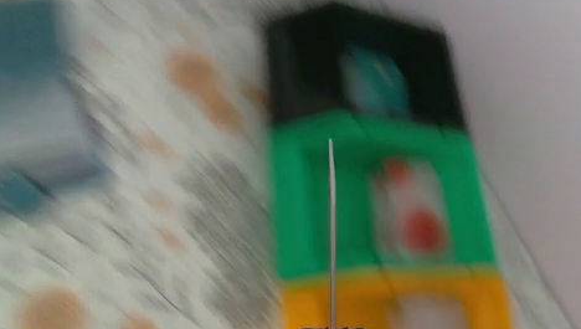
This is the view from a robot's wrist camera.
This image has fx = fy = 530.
Measured from the camera, the spot at pixel [338, 22] is 485 millimeters away.
The camera's distance to the spot at pixel [195, 154] comes out to 433 millimeters.
Measured point to point, the spot at pixel [246, 281] and the spot at pixel [417, 216] are 160 millimeters apart.
Measured from the camera, the spot at pixel [181, 274] is 391 millimeters away.
